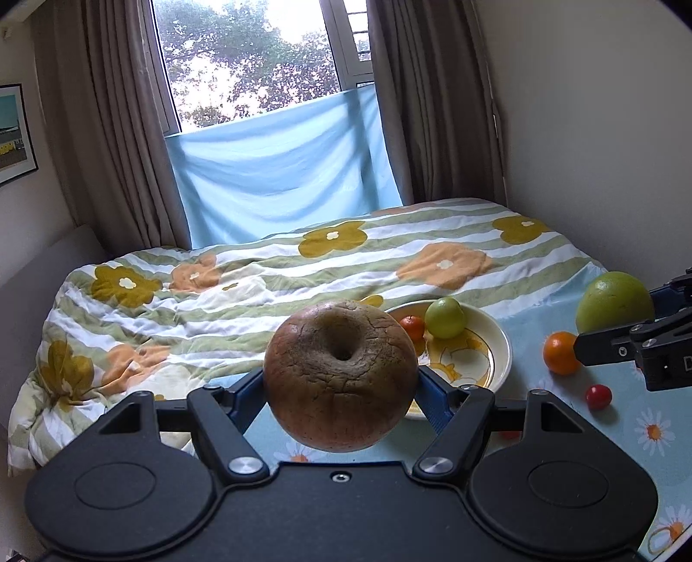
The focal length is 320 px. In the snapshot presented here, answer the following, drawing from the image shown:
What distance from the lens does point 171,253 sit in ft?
4.628

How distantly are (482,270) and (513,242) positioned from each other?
0.224 metres

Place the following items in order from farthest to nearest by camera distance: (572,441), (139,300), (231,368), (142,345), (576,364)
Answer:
(139,300) → (142,345) → (231,368) → (576,364) → (572,441)

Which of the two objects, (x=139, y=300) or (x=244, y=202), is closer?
(x=139, y=300)

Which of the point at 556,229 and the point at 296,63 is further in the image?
the point at 296,63

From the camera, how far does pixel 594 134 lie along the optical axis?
0.699 meters

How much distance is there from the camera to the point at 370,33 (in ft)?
3.517

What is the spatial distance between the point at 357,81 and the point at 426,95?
36.0 cm

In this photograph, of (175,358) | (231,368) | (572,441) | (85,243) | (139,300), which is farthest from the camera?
(85,243)

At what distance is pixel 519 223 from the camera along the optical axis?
3.388 ft

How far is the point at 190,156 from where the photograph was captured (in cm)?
140.4

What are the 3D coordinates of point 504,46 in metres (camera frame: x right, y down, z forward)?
(0.693, -1.076, 0.915)

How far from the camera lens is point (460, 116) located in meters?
1.280

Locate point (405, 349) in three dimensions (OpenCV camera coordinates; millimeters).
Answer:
(26, 20, 127)

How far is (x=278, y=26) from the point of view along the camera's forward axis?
1.142 meters

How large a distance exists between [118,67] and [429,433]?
177.7cm

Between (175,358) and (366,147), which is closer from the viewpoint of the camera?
(175,358)

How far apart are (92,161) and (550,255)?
6.422ft

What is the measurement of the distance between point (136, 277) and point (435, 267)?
1158 millimetres

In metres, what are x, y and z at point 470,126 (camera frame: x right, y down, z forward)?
(0.627, -0.836, 1.304)

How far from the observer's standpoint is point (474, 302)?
75.5 cm

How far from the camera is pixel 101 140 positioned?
1.089 metres

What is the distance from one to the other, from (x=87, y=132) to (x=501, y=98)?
6.509 ft
